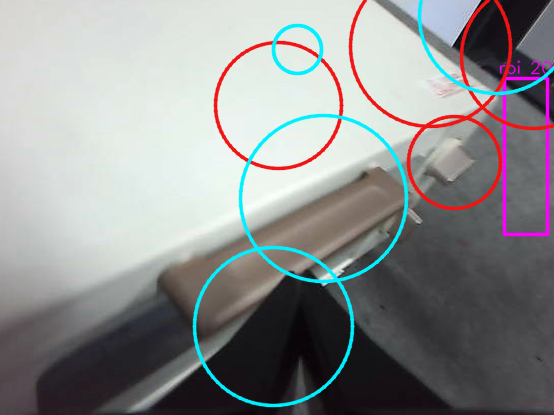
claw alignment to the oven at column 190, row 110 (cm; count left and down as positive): [5, -2]
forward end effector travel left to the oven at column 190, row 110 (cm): 10
